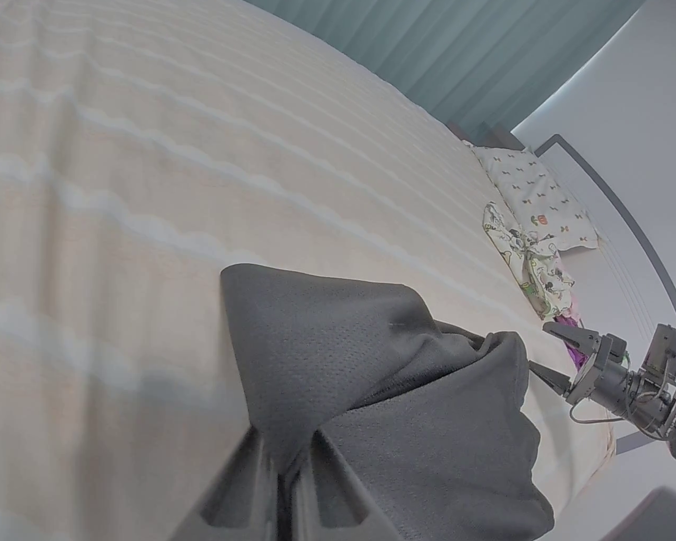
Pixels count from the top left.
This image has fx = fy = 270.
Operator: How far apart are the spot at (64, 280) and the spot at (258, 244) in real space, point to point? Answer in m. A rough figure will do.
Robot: 0.11
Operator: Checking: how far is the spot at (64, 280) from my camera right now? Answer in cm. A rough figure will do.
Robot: 8
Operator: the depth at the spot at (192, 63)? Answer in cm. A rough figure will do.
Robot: 24
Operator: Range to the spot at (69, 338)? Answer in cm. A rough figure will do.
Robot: 7
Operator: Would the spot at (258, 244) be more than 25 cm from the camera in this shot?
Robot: no
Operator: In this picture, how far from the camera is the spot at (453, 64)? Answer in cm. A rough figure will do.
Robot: 128
